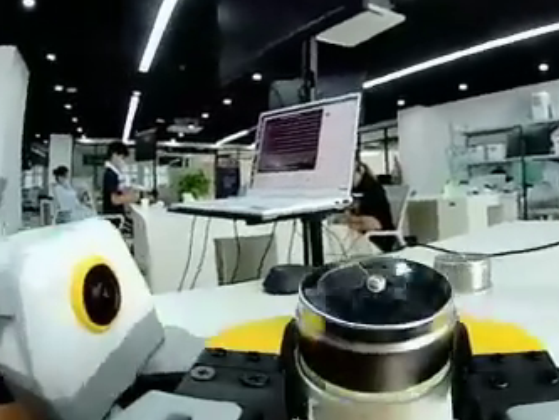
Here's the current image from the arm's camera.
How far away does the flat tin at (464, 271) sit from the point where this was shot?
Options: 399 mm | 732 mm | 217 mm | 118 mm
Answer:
217 mm
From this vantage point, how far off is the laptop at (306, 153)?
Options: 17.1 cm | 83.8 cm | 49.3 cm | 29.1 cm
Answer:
83.8 cm
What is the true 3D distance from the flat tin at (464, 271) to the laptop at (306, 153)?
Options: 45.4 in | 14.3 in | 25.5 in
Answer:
25.5 in
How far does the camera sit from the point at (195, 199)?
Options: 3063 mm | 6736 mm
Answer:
3063 mm
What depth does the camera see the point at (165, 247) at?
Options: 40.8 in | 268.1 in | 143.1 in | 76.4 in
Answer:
76.4 in
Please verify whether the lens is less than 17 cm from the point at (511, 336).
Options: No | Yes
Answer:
Yes
